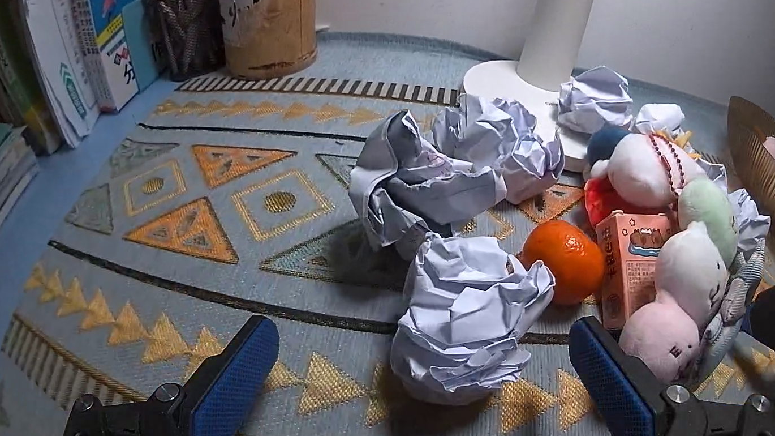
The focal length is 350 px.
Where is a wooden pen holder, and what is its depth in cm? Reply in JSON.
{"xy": [270, 10], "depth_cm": 23.4}
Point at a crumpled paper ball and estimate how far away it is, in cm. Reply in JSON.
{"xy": [470, 321], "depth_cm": 9.9}
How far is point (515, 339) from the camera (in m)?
0.098
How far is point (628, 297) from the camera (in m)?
0.140
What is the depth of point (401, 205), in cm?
13.4
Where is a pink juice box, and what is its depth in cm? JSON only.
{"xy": [632, 265], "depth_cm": 14.4}
